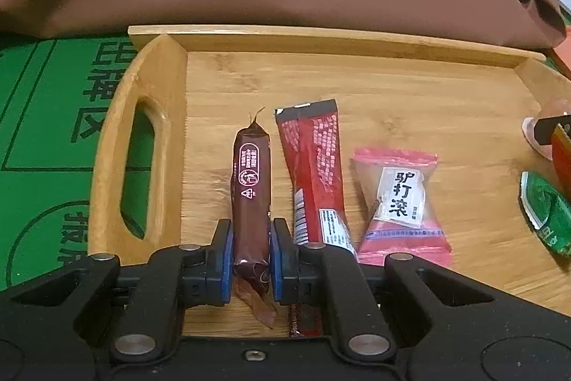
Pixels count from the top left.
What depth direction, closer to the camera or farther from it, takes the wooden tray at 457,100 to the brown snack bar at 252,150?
closer
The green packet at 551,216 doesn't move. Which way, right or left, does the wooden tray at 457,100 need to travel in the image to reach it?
right
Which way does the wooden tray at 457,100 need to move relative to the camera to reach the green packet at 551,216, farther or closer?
closer
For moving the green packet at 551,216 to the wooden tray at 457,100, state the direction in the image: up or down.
up
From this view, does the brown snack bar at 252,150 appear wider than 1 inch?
no
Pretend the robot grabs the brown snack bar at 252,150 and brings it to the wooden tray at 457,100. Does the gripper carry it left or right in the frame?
right
